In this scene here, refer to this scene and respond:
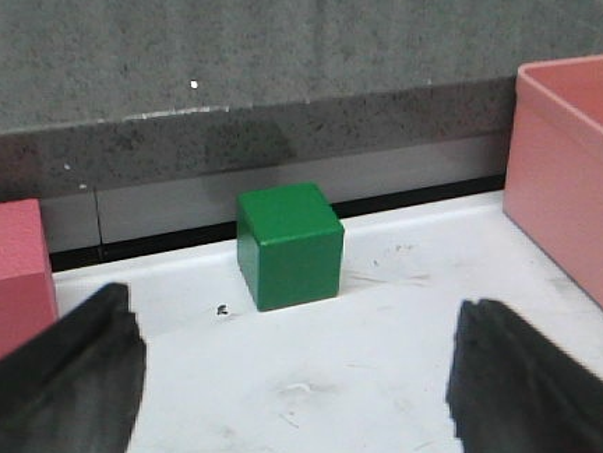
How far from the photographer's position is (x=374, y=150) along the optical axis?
1.419 feet

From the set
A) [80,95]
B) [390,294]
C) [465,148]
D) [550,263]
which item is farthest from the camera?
[465,148]

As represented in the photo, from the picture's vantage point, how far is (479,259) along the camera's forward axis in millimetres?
429

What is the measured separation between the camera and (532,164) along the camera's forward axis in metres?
0.423

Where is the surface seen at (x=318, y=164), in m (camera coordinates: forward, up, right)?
(0.424, 0.039, 0.011)

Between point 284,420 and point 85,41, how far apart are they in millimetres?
267

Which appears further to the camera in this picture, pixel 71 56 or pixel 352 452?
pixel 71 56

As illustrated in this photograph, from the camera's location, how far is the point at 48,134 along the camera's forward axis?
13.77 inches

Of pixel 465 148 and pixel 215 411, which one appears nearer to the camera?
pixel 215 411

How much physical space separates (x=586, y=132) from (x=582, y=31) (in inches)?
6.73

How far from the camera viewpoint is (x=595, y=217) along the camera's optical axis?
378mm

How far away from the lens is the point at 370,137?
425mm

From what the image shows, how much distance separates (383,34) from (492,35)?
8.0cm

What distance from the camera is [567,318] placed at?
390 millimetres

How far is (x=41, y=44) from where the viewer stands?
0.428m

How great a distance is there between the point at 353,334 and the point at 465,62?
0.197m

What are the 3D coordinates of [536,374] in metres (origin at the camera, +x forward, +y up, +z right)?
(0.088, -0.019, 0.030)

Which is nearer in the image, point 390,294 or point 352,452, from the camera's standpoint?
point 352,452

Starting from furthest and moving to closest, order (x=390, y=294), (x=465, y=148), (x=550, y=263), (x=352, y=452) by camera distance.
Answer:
1. (x=465, y=148)
2. (x=550, y=263)
3. (x=390, y=294)
4. (x=352, y=452)

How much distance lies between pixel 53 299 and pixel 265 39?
0.723 feet

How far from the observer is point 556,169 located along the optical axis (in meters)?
0.401

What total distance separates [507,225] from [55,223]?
0.286 metres

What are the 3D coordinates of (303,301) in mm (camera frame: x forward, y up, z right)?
(389, -42, 1)
